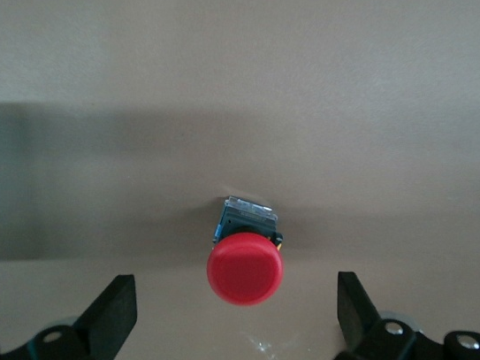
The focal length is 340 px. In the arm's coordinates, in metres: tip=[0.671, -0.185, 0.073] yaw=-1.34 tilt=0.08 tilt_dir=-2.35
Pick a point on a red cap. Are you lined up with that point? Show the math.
Red cap: at (244, 266)
Where the gripper would land: (238, 272)
Gap right in the image ≈ 0.004 m
Gap up in the image ≈ 0.003 m
Image right, in the arm's axes = (cos(yaw), sin(yaw)) = (cos(-1.34), sin(-1.34)) = (0.229, -0.973)
Image up, in the arm's axes = (-sin(yaw), cos(yaw)) = (0.973, 0.229)
Move = gap right · image right + gap up · image up = 0.004 · (0.229, -0.973) + 0.003 · (0.973, 0.229) = (0.004, -0.003) m
Goal = tip + move = (0.671, -0.185) + (0.004, -0.003) = (0.675, -0.188) m
Length of the move = √(0.004² + (-0.003)²) = 0.005 m
Lined up (within 0.02 m)? 0.005 < 0.02, so yes
